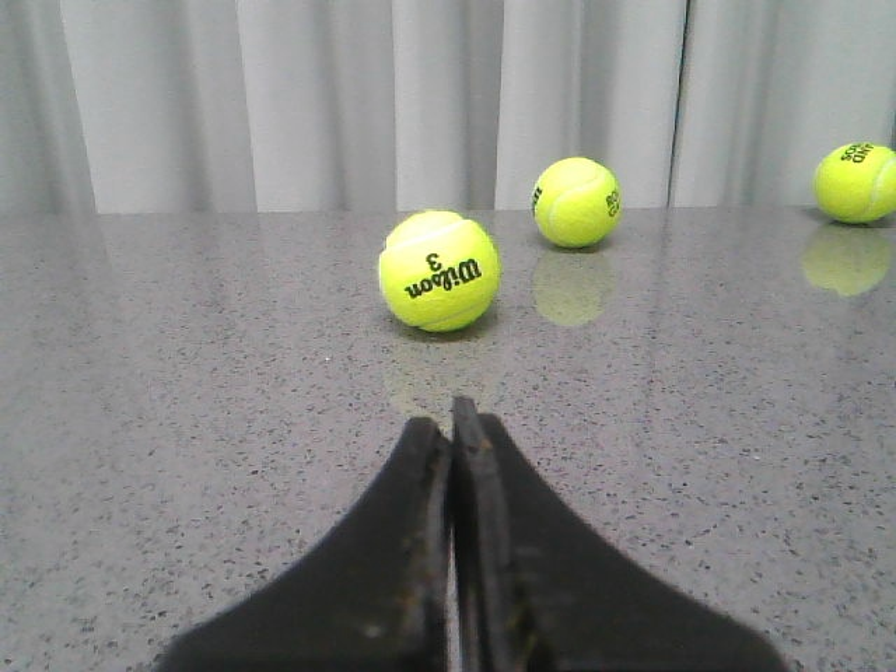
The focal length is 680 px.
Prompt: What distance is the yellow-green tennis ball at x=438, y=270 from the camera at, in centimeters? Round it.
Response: About 38 cm

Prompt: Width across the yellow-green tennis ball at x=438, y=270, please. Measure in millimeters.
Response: About 70 mm

